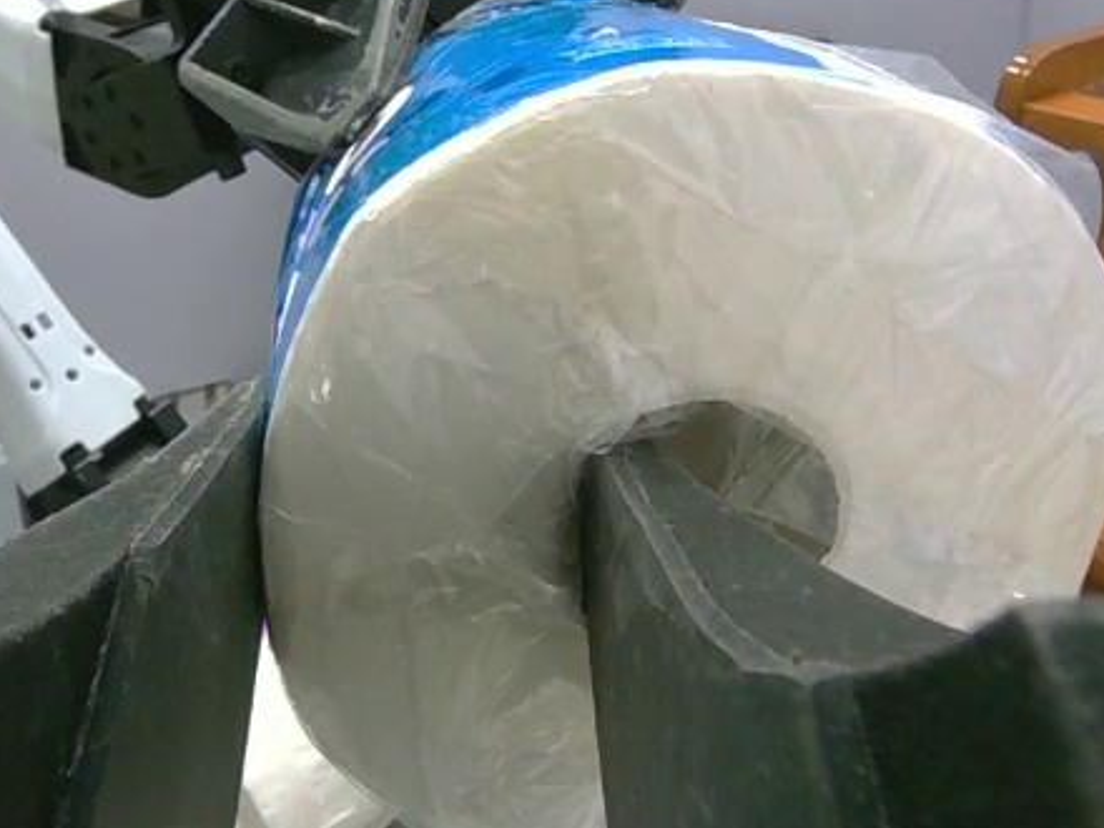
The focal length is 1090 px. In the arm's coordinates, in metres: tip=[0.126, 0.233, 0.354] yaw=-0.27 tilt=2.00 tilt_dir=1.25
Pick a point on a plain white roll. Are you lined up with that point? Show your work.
Plain white roll: at (751, 232)
Where the gripper would land if lowered straight down: (429, 415)
Error right in the picture ≈ 0.041 m
Error up in the picture ≈ -0.017 m (measured in the arm's xy plane; from this camera angle, the point appears above the landing spot)
Picture right, in the arm's axes = (cos(yaw), sin(yaw)) = (cos(-0.27), sin(-0.27)) = (0.964, -0.267)
Picture up, in the arm's axes = (-sin(yaw), cos(yaw)) = (0.267, 0.964)
Move = error right * picture right + error up * picture up = 0.041 * (0.964, -0.267) + (-0.017) * (0.267, 0.964) = (0.035, -0.027) m
Goal = tip + move = (0.126, 0.233) + (0.035, -0.027) = (0.161, 0.206) m
Length of the move = sqrt(0.035^2 + (-0.027)^2) = 0.044 m
Lined up (within 0.02 m)? 0.044 >= 0.02, so no
